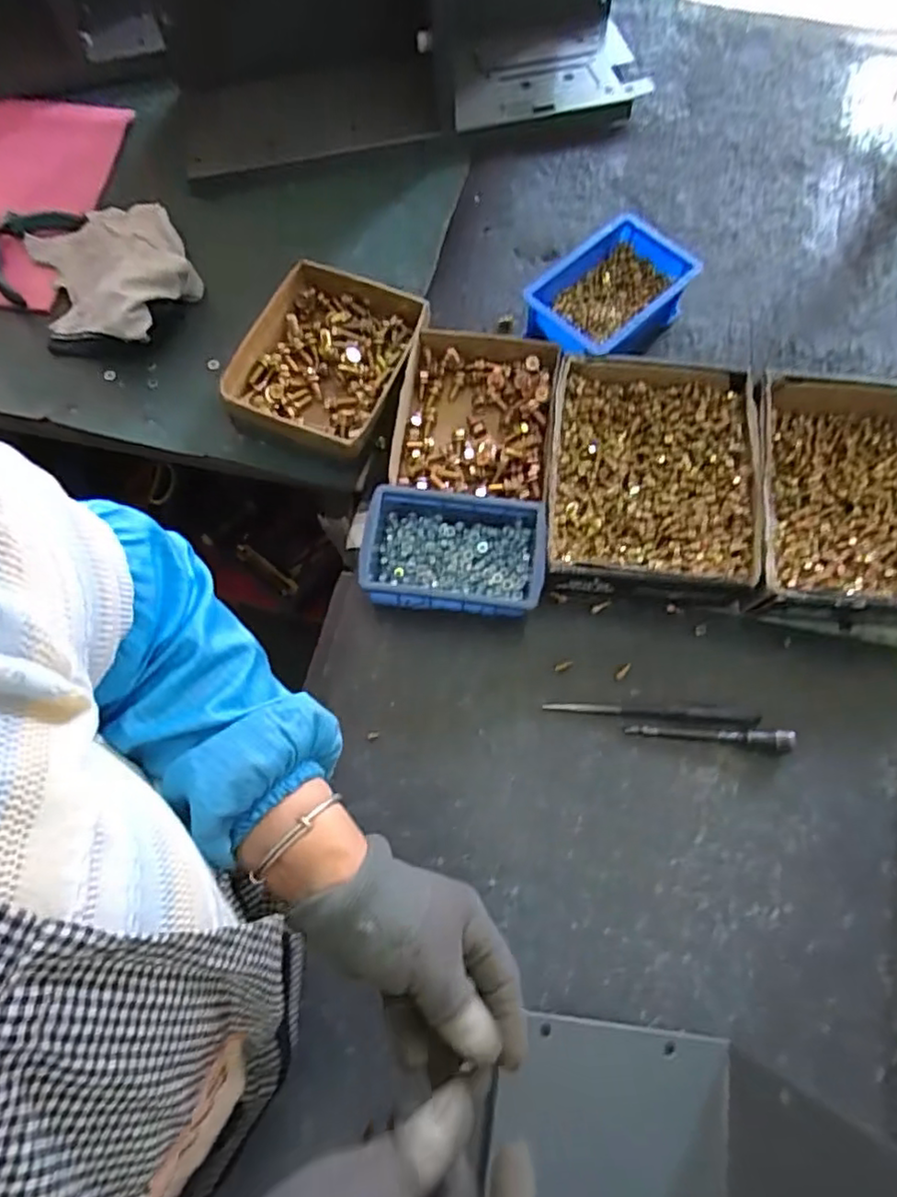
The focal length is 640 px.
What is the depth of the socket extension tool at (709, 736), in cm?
51.4
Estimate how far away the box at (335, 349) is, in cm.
59.8
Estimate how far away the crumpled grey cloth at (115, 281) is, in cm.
62.2
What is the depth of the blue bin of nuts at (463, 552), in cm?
53.6
